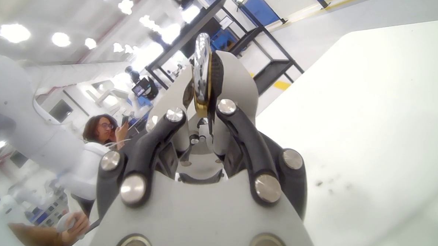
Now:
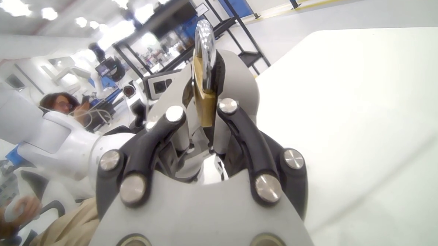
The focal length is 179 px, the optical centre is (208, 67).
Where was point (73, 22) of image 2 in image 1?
[110, 49]
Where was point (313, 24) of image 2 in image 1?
[346, 22]
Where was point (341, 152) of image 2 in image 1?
[388, 169]
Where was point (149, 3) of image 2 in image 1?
[176, 24]
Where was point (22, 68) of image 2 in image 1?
[69, 94]
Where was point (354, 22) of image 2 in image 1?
[394, 14]
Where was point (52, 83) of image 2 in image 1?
[96, 105]
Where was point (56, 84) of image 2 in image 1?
[99, 105]
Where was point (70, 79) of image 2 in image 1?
[110, 101]
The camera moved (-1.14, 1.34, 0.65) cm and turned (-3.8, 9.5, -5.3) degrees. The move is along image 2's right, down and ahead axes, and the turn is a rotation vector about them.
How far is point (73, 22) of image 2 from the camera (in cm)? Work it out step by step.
Same point in image 1: (110, 49)
Lens distortion: too large to triangulate
Depth by eye ≈ 474.1 cm
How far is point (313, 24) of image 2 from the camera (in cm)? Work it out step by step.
Same point in image 1: (346, 22)
Lens distortion: too large to triangulate
Depth by eye ≈ 215.2 cm
